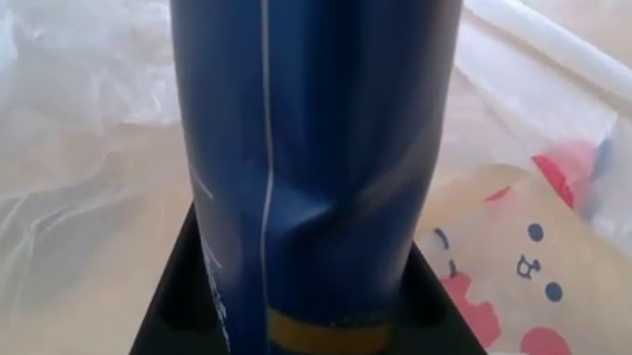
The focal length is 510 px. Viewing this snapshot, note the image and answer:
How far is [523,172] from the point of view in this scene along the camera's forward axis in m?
0.200

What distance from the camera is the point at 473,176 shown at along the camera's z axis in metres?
0.207

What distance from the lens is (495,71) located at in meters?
0.178

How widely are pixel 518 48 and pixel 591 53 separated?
21 millimetres

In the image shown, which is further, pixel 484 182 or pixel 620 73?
pixel 484 182

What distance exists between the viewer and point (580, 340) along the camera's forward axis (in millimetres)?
197

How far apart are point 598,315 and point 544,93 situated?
3.37 inches

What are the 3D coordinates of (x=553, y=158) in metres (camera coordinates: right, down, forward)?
(0.084, -0.007, 0.191)

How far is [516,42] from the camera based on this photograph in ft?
0.568

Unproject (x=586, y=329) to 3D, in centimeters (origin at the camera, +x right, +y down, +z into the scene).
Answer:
(9.9, 5.7, 19.8)

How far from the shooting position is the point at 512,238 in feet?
0.690

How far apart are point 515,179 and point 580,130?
0.030 meters

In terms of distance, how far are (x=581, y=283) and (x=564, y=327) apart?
0.018m

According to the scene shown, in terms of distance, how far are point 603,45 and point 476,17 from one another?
0.126 ft

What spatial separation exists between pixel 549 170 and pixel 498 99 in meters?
0.035

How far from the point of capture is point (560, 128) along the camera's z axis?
184 millimetres

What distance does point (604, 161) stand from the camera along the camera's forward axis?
0.602 ft

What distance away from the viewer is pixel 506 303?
20.3 centimetres

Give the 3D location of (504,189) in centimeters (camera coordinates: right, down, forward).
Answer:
(7.2, 0.5, 20.7)
